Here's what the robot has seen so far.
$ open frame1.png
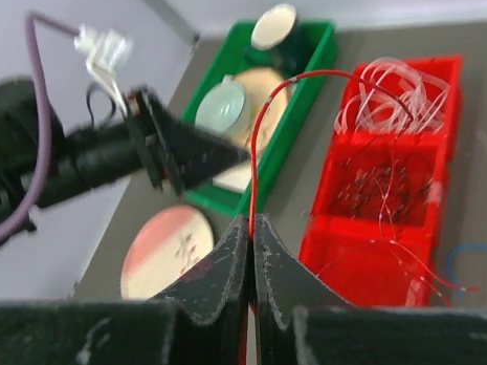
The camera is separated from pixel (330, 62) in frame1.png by 701 millimeters.
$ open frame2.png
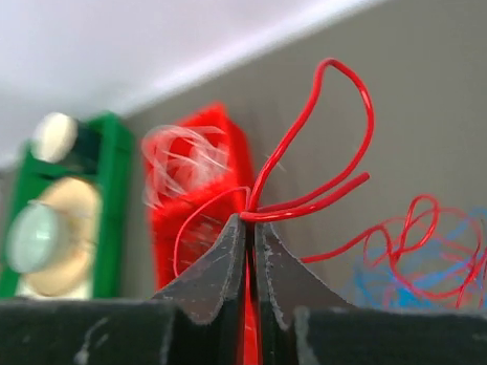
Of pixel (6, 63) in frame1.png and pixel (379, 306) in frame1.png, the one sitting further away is pixel (6, 63) in frame1.png.
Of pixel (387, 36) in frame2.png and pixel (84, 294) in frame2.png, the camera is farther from pixel (84, 294) in frame2.png.
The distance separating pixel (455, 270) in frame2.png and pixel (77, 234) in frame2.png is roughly 577 millimeters.
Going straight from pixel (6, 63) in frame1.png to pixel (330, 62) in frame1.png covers 592 millimeters.
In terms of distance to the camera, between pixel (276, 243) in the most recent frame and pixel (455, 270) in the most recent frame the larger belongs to pixel (455, 270) in the most recent frame.
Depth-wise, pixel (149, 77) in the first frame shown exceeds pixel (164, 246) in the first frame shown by 239 millimeters.
